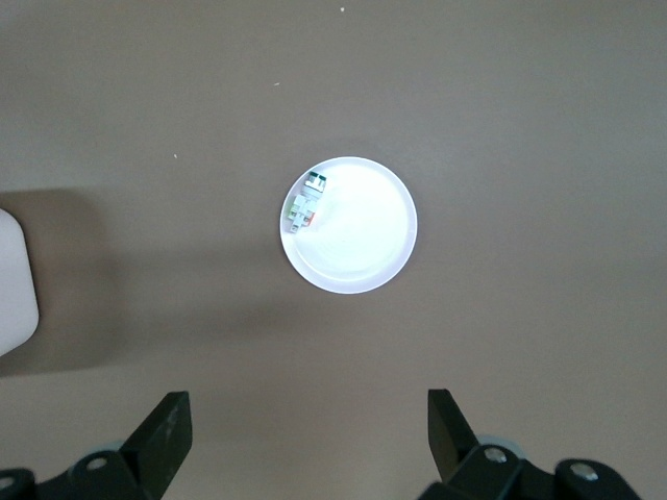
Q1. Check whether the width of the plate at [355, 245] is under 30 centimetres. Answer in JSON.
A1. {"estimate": true}

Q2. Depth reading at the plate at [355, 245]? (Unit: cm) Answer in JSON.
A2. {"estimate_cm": 56}

